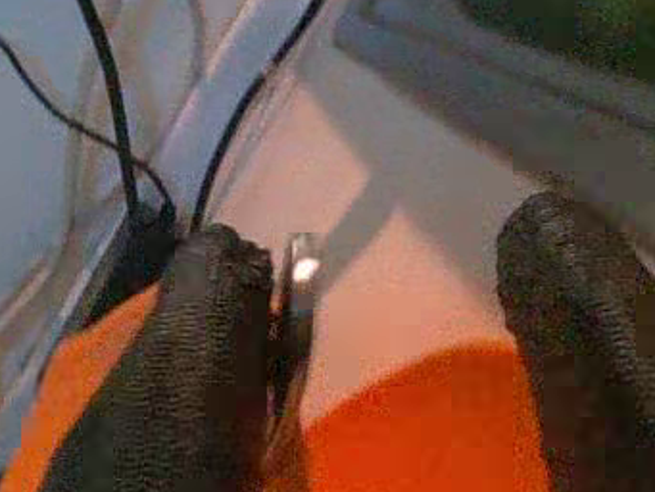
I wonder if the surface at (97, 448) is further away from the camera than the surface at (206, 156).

no

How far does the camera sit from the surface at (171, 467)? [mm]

64 millimeters

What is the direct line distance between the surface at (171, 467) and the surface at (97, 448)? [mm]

7 millimeters

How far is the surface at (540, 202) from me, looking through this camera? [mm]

95 millimeters

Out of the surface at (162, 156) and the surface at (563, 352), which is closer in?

the surface at (563, 352)

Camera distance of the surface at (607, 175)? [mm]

174 millimeters

